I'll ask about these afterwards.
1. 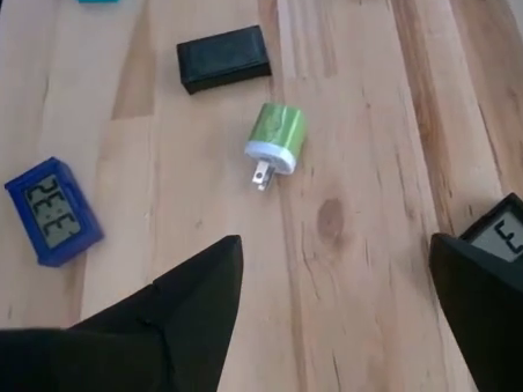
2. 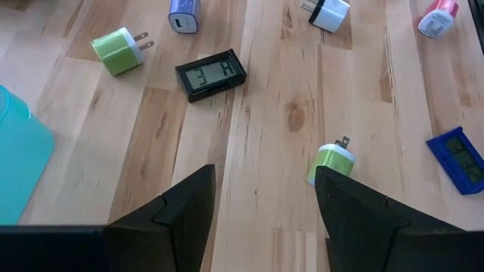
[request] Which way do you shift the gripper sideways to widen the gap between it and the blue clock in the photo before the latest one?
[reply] right
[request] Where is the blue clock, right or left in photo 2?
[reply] right
